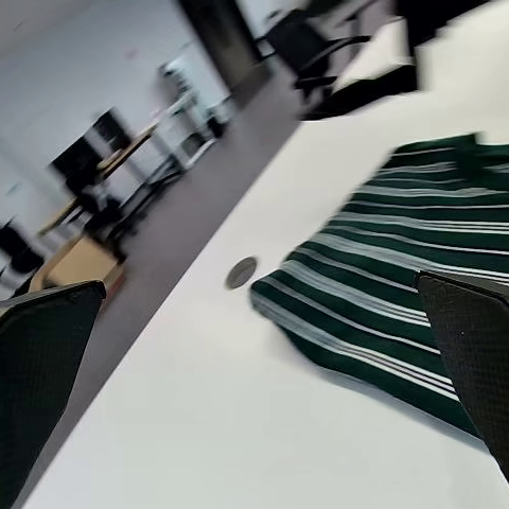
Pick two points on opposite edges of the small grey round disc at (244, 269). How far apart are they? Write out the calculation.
Real size ≈ 5.7 cm
Edges: (226, 288), (257, 257)
Size in the image = √((257 - 226)² + (288 - 257)²) = 44 px
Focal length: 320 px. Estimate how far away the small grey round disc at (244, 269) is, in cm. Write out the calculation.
Distance from the camera = focal length · real size / size in the image = 320 · 5.7 / 44 = 41.5 cm
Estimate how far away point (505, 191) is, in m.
0.279
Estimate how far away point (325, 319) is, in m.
0.286
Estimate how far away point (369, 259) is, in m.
0.304
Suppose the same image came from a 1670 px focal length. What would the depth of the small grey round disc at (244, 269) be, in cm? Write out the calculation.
Distance from the camera = focal length · real size / size in the image = 1670 · 5.7 / 44 = 216.3 cm
